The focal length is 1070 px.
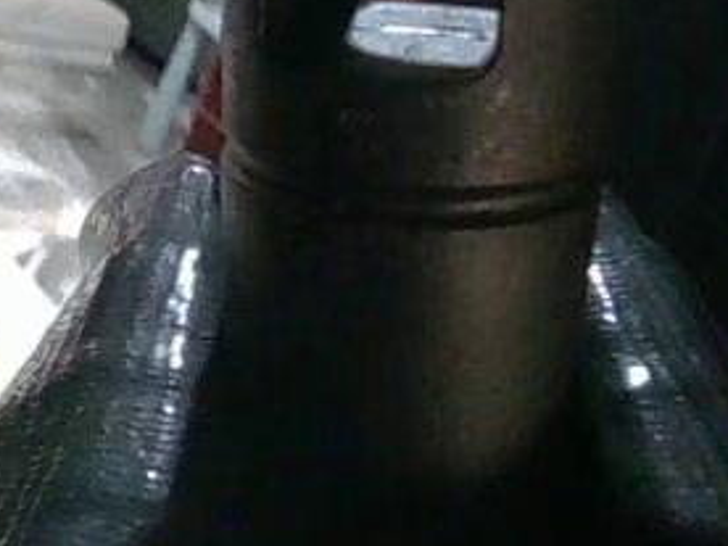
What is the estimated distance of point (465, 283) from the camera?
0.06 m

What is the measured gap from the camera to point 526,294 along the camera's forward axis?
0.06 m

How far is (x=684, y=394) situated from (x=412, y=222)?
0.059 ft

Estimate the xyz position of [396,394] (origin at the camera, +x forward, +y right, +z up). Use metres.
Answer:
(0.064, 0.002, -0.007)

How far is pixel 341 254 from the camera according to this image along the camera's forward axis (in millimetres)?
60

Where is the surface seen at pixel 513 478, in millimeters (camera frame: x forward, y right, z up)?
(66, 9, -12)

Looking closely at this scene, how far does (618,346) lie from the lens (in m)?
0.07

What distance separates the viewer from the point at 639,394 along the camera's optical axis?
63 millimetres

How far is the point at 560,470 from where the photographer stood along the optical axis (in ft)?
0.22

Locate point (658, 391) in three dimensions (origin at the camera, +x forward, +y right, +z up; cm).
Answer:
(6.3, 1.6, -0.6)

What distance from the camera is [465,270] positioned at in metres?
0.06

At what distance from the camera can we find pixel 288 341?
6.2cm

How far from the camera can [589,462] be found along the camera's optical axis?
65mm
